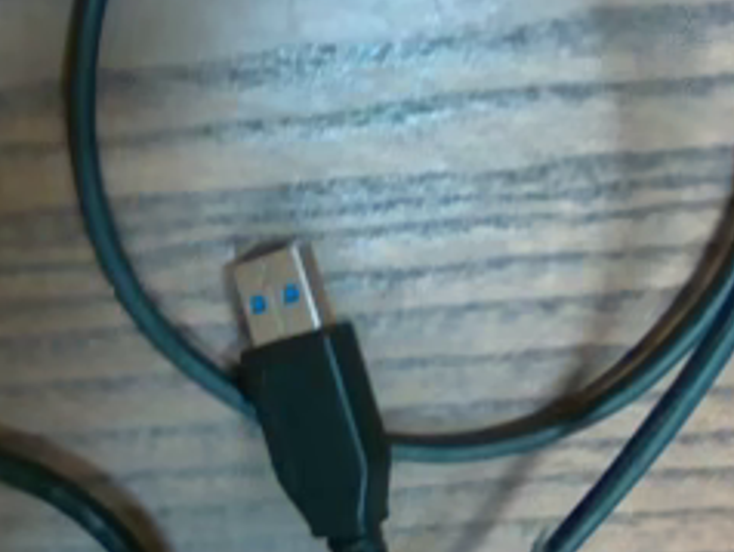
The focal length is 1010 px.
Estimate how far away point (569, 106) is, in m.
0.15
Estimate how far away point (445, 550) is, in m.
0.16
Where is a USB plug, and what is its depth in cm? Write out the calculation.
Location: (303, 368)
Edges: (264, 432), (373, 396)
Size in pixels = √((373 - 264)² + (432 - 396)²) = 115 px
True size ≈ 1.6 cm
Distance from the camera = focal length × true size / size in pixels = 1010 × 1.6 / 115 = 14.1 cm
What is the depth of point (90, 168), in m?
0.14
